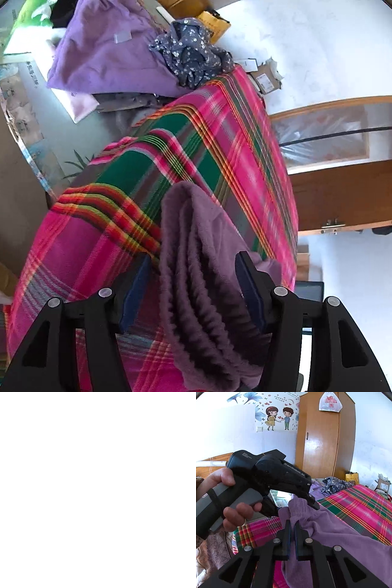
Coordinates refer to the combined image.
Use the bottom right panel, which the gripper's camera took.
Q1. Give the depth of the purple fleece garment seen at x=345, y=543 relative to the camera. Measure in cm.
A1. 13.6

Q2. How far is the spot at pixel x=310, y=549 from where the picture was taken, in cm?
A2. 6.6

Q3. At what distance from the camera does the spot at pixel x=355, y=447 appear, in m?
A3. 1.166

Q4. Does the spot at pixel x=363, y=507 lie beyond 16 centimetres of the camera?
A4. yes

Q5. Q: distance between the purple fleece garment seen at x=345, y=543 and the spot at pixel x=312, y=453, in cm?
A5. 111.5

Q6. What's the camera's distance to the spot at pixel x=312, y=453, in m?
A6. 1.091

